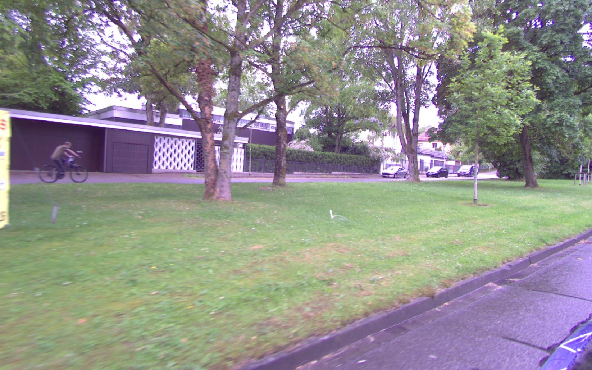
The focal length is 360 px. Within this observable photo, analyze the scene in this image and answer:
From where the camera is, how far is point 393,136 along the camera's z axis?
61.7 meters

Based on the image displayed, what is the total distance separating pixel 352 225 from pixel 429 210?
4092mm

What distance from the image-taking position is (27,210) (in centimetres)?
696

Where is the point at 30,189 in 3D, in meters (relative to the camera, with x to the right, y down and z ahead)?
(-7.46, 0.13, 9.79)

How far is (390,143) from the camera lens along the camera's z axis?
61231mm

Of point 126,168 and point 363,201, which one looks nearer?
point 363,201

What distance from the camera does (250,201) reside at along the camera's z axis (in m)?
10.1

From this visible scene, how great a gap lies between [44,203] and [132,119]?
2434 centimetres

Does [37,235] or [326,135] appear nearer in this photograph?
[37,235]

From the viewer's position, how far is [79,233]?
5.46 meters

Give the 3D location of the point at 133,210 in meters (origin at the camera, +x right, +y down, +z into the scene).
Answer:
(-3.53, 0.53, 7.69)

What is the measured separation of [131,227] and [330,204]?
6096mm

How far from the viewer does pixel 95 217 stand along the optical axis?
266 inches

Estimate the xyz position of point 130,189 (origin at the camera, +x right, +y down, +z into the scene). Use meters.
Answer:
(-5.49, 0.14, 11.67)

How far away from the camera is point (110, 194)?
998 centimetres

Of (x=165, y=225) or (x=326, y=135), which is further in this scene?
(x=326, y=135)

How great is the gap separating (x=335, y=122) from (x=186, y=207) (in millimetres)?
38823

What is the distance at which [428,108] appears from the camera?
29.4 metres

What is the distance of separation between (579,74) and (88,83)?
34.3 meters

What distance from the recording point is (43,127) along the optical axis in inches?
872

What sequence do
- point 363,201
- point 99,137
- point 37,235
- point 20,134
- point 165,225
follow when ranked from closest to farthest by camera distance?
point 37,235, point 165,225, point 363,201, point 20,134, point 99,137

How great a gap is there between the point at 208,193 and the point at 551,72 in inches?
719

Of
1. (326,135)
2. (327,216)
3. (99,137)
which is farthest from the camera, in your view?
(326,135)
